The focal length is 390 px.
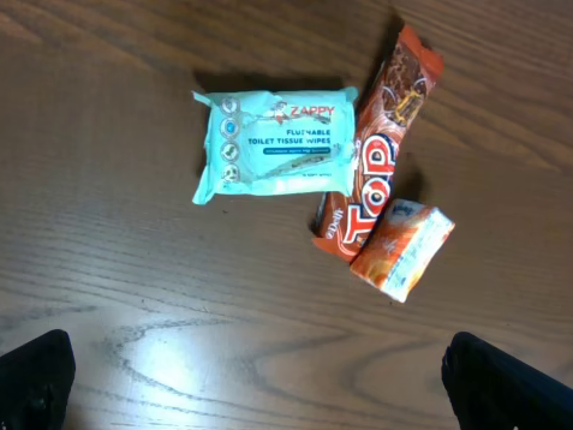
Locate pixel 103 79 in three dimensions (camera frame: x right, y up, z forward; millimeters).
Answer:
(-128, 95, 263)

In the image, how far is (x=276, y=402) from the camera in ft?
1.13

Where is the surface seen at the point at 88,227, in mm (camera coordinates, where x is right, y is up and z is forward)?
(-146, -9, 276)

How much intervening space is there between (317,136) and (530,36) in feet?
0.73

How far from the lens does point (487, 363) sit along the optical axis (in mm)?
82

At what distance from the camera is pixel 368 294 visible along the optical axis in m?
0.35

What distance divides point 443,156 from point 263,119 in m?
0.17

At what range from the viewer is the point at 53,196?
0.27m

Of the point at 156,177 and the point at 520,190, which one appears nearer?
the point at 156,177

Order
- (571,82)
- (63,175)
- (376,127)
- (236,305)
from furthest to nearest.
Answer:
(571,82) → (236,305) → (376,127) → (63,175)

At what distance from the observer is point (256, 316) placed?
32.5 centimetres

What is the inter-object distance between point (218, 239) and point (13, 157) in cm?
15.5

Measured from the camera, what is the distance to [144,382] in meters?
0.31

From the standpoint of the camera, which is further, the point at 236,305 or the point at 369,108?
the point at 236,305

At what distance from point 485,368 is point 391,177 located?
0.24 meters

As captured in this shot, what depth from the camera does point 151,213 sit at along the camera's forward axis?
0.942ft

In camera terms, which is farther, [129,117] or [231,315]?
[231,315]

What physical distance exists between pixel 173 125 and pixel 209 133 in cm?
4.0

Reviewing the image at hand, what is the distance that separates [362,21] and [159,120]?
175 mm

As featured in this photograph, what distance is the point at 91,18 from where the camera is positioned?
0.835ft

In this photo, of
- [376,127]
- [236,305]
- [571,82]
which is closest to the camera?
[376,127]

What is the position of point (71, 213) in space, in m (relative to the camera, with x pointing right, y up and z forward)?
(-0.156, 0.001, 0.271)

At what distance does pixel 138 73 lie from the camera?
0.881 feet
